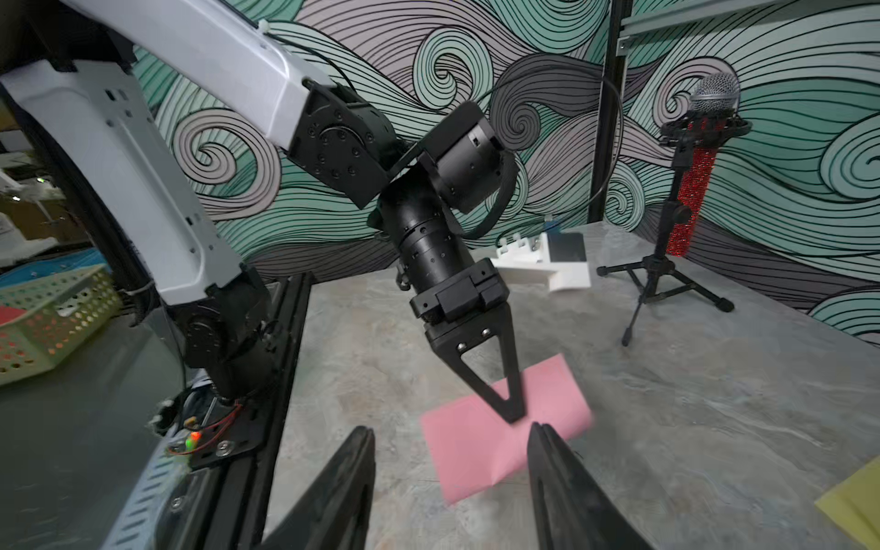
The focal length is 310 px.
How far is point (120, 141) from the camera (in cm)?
26.0
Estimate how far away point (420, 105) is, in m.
0.629
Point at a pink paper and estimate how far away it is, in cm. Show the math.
Location: (475, 445)
Edges: (432, 461), (581, 395)
Span in pixels = √((581 - 432)² + (461 - 395)²) = 163 px
Real span ≈ 11.7 cm
Distance = focal length × real span / span in pixels = 310 × 11.7 / 163 = 22.3 cm
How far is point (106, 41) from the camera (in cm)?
25.0
